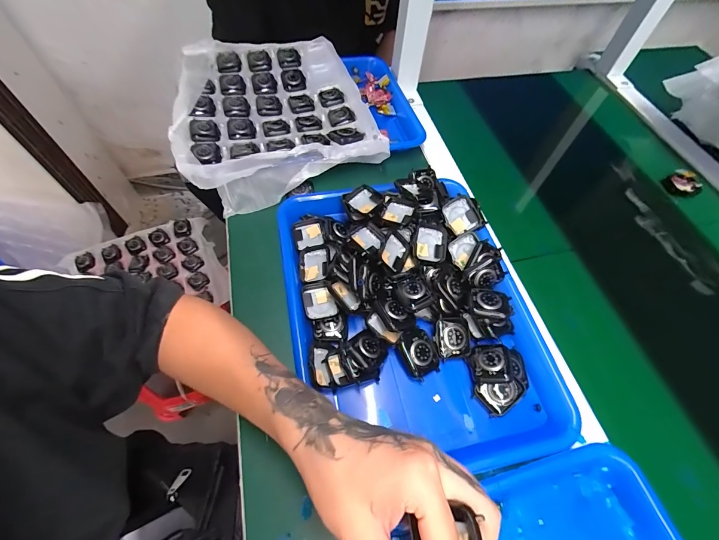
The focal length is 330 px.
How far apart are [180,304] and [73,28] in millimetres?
1042

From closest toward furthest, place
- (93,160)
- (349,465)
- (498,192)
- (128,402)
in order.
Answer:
1. (349,465)
2. (128,402)
3. (498,192)
4. (93,160)

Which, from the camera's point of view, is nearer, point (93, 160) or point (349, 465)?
point (349, 465)

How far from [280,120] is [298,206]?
164mm

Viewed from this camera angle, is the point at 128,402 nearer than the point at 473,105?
Yes

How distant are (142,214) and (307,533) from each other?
1394 mm

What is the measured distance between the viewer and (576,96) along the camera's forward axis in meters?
0.679

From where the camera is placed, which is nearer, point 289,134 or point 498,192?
point 289,134

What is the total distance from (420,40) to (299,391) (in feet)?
1.828

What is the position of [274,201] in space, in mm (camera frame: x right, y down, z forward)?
(-114, -91, 445)

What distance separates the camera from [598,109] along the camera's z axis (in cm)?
70.6

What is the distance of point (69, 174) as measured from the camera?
948 mm

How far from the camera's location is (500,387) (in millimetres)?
320

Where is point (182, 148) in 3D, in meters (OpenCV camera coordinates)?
(-0.230, -0.158, 0.433)

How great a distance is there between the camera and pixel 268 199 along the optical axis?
1.451 feet

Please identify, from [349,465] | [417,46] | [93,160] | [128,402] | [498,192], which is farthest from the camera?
[93,160]

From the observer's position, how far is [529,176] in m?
0.850

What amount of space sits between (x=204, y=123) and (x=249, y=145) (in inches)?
3.03

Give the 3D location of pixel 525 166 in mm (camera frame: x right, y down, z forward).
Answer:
(411, -257, 825)

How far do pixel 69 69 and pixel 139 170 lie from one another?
1.185 feet

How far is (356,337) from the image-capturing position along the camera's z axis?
1.107 feet

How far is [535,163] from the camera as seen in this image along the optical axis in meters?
0.819

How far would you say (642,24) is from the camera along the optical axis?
57.5 centimetres
